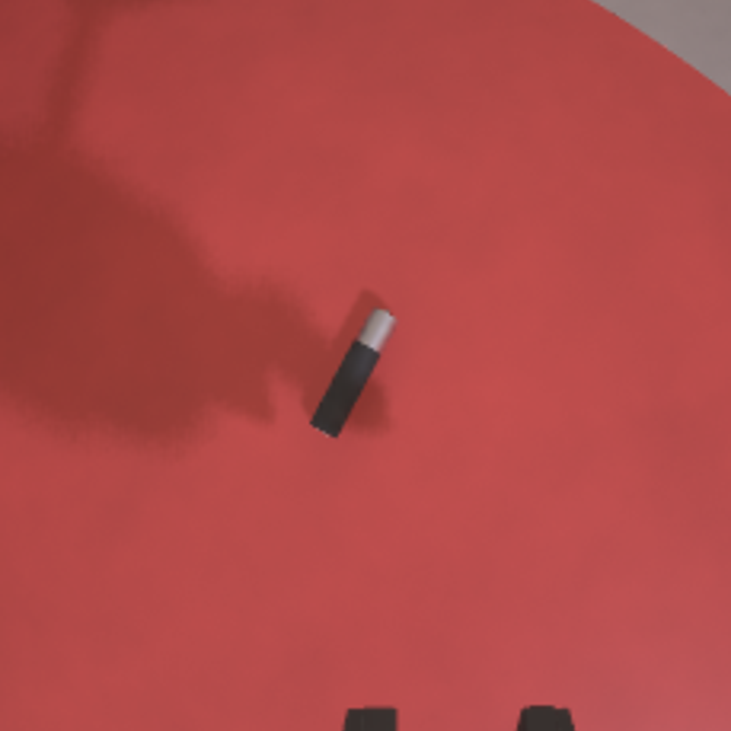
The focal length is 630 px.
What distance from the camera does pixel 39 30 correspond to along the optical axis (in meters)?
0.292

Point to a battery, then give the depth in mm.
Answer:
(355, 371), 202 mm

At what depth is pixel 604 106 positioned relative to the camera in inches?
8.65

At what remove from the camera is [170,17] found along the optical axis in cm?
27.1

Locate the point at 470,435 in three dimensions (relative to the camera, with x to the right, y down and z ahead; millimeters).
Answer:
(34, 23, 201)

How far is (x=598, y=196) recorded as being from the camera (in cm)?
21.2

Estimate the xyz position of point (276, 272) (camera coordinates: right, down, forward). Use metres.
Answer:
(-0.032, -0.034, 0.226)

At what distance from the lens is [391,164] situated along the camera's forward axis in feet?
0.749

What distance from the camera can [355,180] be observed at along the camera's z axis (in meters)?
0.229

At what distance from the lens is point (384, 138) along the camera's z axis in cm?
23.1

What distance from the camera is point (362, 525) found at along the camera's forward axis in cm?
20.0
